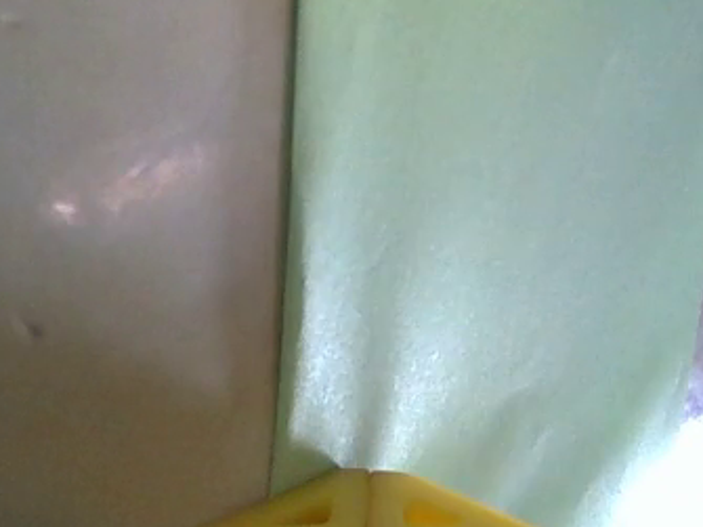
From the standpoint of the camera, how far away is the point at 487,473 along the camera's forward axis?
0.119m

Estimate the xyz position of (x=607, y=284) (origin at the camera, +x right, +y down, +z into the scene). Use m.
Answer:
(0.039, 0.003, 0.126)

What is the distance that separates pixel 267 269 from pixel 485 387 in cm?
4.7

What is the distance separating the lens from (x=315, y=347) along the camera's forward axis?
0.080 m

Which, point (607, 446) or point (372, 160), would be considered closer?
point (372, 160)

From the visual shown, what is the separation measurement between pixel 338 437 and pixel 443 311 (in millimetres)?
18

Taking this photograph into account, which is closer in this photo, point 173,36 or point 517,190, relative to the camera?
point 173,36

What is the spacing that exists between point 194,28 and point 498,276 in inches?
2.17

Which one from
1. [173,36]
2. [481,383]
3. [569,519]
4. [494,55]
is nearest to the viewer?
[173,36]

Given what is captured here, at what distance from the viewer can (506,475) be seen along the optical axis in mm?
124

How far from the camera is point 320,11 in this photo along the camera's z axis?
0.212 ft

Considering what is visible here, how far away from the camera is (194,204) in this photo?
0.063 meters

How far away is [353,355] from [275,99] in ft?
0.102

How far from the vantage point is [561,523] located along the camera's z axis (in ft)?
0.491

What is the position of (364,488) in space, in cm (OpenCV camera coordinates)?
(0.1, 2.3, 8.7)

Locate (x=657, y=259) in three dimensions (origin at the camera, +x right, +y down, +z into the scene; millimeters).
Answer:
(51, -1, 137)

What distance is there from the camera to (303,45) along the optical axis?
6.5cm

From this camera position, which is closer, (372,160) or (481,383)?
(372,160)

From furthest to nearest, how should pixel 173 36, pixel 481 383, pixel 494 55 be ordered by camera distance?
pixel 481 383, pixel 494 55, pixel 173 36

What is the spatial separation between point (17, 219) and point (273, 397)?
1.30 inches

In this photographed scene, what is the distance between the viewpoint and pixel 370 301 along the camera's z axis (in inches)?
3.30

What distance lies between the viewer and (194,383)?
0.231ft
